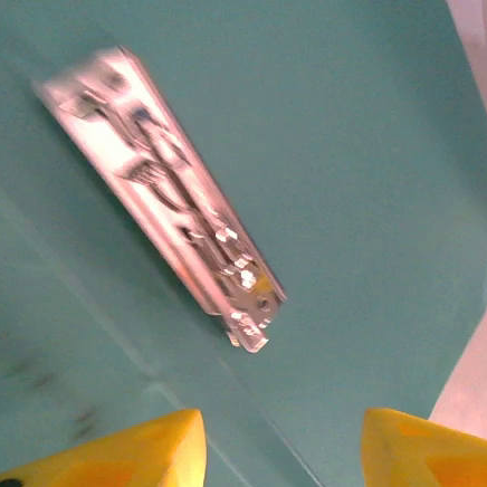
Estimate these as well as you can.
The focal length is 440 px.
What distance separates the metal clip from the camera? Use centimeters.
12.5 cm.
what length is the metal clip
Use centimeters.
9.9 cm.
